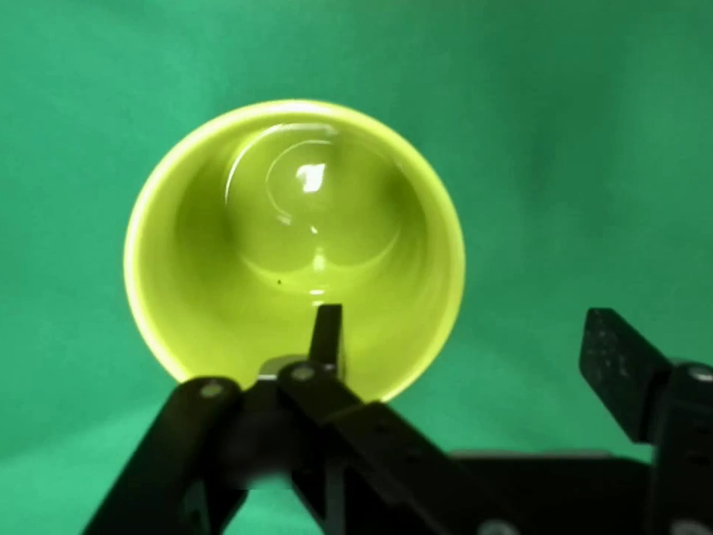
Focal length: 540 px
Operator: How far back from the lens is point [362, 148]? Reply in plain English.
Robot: Seen from the camera, point [362, 148] lies at a depth of 216 mm.
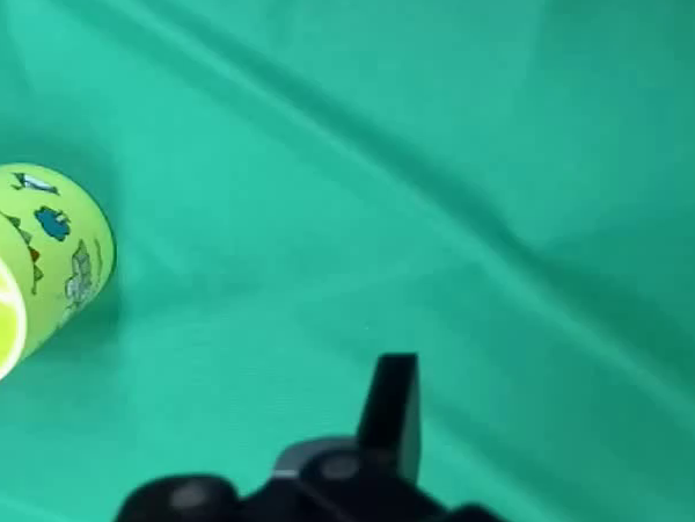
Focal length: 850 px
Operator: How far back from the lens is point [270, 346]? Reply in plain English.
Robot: Seen from the camera, point [270, 346] lies at a depth of 493 mm.
